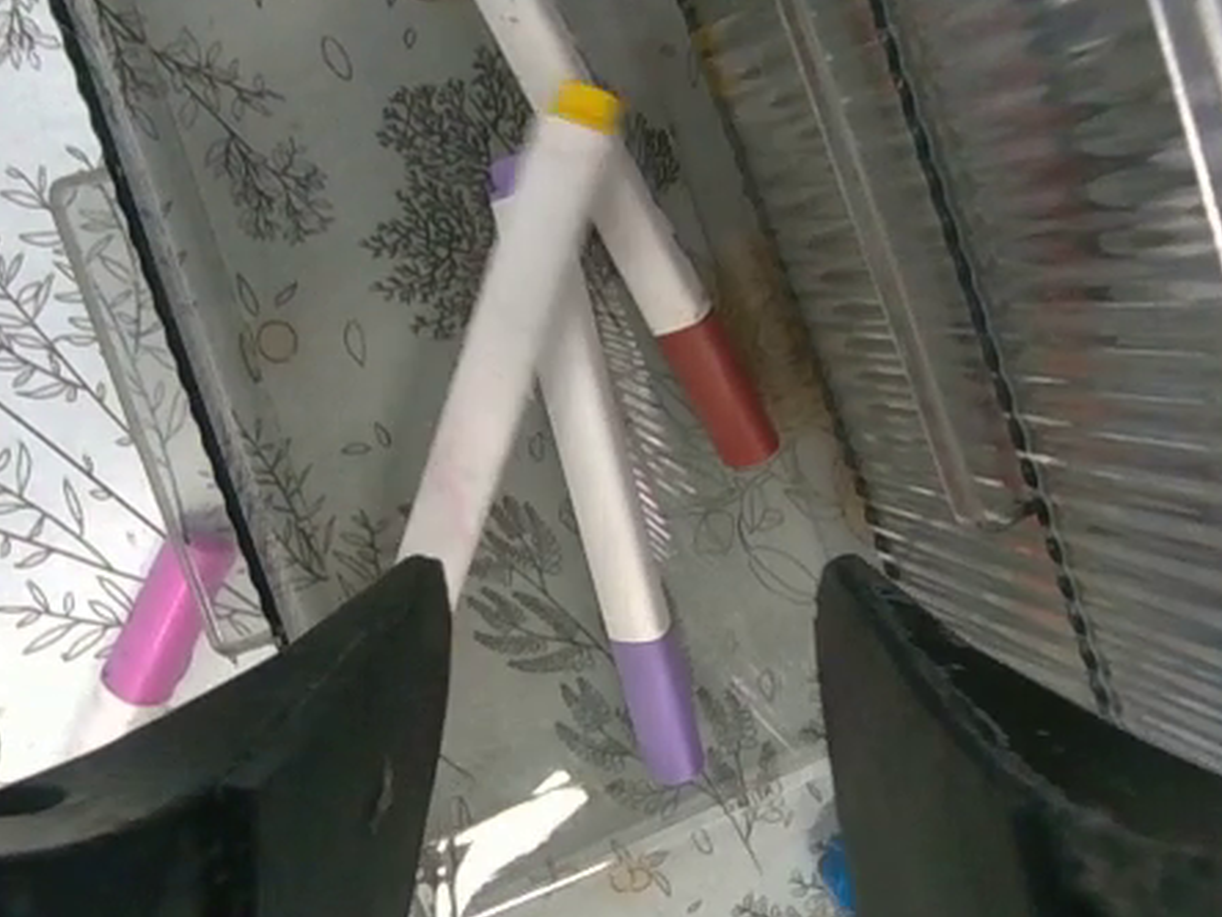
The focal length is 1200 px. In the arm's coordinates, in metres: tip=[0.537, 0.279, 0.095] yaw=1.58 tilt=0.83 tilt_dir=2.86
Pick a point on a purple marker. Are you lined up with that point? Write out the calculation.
Purple marker: at (571, 367)
Spot straight below the gripper: (498, 491)
Error right in the picture ≈ 0.010 m
Error up in the picture ≈ 0.024 m
Picture right, in the arm's axes = (cos(yaw), sin(yaw)) = (cos(1.58), sin(1.58)) = (-0.009, 1.000)
Picture up, in the arm's axes = (-sin(yaw), cos(yaw)) = (-1.000, -0.009)
Move = error right × picture right + error up × picture up = 0.010 × (-0.009, 1.000) + 0.024 × (-1.000, -0.009) = (-0.024, 0.010) m
New position = tip + move = (0.537, 0.279) + (-0.024, 0.010) = (0.513, 0.289) m
Distance to move = √((-0.024)² + 0.010²) = 0.026 m
Lined up (within 0.02 m)? 0.026 ≥ 0.02, so no
